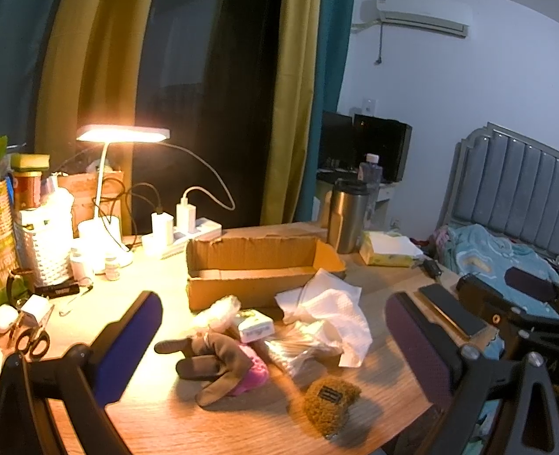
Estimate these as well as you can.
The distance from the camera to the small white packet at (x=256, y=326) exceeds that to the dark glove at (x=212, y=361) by 5.2cm.
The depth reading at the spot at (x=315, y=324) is 34.8cm.
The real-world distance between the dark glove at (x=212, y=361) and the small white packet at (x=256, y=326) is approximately 7.5cm.
